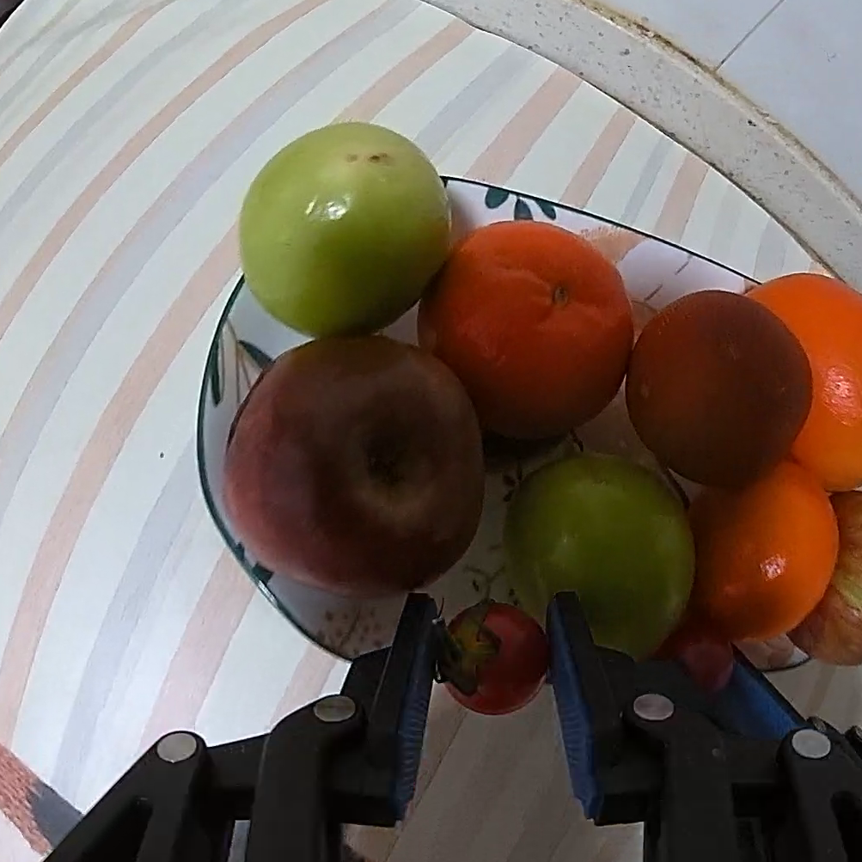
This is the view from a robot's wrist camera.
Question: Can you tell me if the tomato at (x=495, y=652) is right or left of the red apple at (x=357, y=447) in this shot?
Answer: right

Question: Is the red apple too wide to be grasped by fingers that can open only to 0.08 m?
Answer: No

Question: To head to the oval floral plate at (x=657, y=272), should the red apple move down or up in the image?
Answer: up

